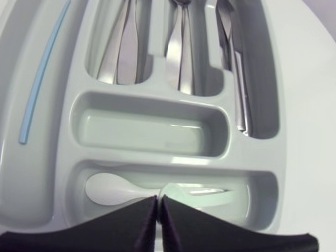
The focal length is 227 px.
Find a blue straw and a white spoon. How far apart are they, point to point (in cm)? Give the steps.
Blue straw: at (41, 71), depth ≈ 19.5 cm
White spoon: at (113, 185), depth ≈ 18.7 cm
Gap across the image ≈ 13.3 cm
Depth gap = 19.5 − 18.7 = 0.8 cm
Distance = √(gap across the image² + depth gap²) = √(13.3² + 0.8²) = 13.3 cm
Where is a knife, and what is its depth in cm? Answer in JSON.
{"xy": [235, 65], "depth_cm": 24.8}
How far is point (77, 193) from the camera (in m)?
0.176
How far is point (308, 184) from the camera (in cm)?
25.4
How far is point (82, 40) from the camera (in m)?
0.161
